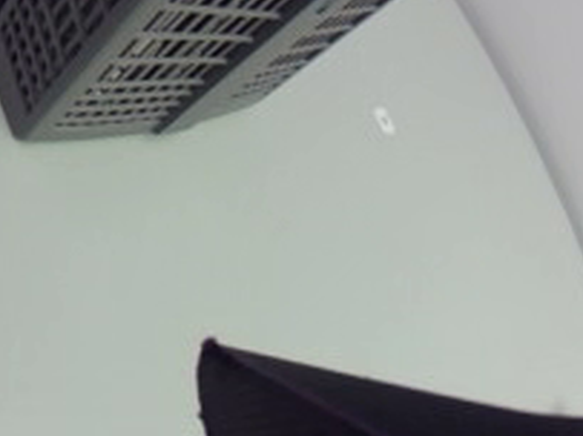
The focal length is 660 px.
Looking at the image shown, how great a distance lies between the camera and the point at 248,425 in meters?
0.10

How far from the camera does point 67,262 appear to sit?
232mm

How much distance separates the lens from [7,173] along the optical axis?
227 mm

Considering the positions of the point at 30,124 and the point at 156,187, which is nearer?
the point at 30,124

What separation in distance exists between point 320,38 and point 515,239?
0.30m

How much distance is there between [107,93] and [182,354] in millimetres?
106

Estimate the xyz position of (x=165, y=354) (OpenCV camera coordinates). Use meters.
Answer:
(-0.048, 0.053, 0.247)

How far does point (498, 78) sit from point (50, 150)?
0.50 metres

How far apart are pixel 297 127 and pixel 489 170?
0.23m

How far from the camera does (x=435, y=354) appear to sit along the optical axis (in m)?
0.37

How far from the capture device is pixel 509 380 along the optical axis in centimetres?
42.8

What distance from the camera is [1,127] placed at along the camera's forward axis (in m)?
0.23

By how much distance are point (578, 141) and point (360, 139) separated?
33.1 centimetres

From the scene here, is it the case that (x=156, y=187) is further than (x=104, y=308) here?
Yes

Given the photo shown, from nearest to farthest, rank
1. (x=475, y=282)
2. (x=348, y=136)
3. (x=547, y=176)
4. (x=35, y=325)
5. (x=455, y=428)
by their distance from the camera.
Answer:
1. (x=455, y=428)
2. (x=35, y=325)
3. (x=348, y=136)
4. (x=475, y=282)
5. (x=547, y=176)

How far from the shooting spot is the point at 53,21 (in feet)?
0.67

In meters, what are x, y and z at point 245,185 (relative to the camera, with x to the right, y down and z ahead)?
(-0.022, -0.016, 0.313)

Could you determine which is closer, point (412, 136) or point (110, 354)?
point (110, 354)

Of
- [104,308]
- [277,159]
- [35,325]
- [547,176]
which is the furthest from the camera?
[547,176]

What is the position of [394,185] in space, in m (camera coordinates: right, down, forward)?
(0.066, -0.020, 0.407)

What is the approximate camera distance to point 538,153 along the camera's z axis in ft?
2.05

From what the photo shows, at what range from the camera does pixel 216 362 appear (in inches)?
4.39

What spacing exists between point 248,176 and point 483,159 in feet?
0.89
